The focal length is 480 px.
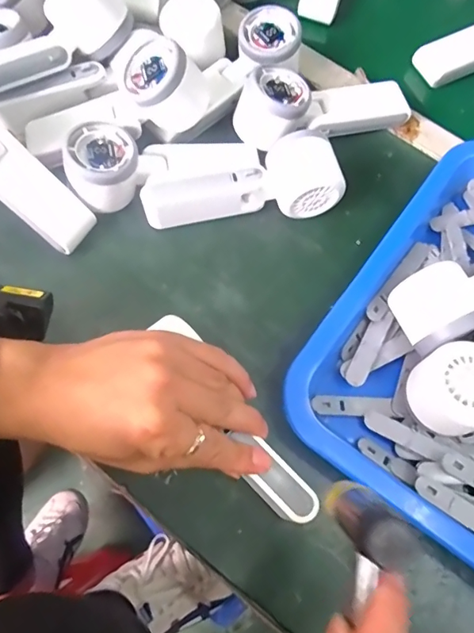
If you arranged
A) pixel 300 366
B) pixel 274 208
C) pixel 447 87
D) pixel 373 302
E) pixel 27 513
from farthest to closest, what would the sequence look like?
pixel 27 513 → pixel 447 87 → pixel 274 208 → pixel 373 302 → pixel 300 366

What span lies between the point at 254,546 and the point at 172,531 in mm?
57

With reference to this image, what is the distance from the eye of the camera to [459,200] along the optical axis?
44.5 cm

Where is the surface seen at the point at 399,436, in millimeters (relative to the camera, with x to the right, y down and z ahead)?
(119, 88, 349)

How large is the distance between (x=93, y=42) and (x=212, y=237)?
197mm

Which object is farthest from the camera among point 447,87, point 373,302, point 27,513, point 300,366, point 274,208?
point 27,513

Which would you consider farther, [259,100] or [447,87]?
[447,87]

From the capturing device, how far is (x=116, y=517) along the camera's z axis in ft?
3.416

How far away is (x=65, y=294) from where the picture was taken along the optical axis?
1.295ft

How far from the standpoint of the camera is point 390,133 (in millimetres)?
466

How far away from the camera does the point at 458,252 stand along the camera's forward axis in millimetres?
403

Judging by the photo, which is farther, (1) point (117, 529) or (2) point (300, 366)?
(1) point (117, 529)

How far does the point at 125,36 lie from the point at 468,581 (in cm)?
50.4

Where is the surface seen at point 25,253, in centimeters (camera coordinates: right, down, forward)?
(-17.8, -5.3, 40.2)

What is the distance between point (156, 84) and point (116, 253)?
140 millimetres

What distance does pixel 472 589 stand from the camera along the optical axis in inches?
12.89

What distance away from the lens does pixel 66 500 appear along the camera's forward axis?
905mm

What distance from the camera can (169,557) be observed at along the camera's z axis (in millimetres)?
561

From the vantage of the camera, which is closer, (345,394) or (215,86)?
(345,394)

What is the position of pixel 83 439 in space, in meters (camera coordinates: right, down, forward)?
(-0.086, 0.069, 0.268)

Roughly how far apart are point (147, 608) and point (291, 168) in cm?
48.9

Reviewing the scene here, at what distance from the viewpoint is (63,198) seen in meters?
0.382

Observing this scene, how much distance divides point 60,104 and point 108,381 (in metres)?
0.294
